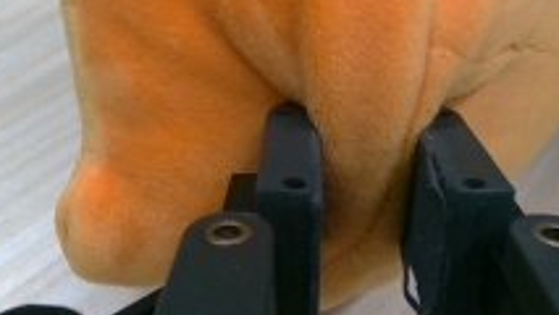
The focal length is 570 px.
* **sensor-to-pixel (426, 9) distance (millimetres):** 80
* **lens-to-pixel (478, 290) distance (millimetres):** 77
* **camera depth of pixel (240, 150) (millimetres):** 99
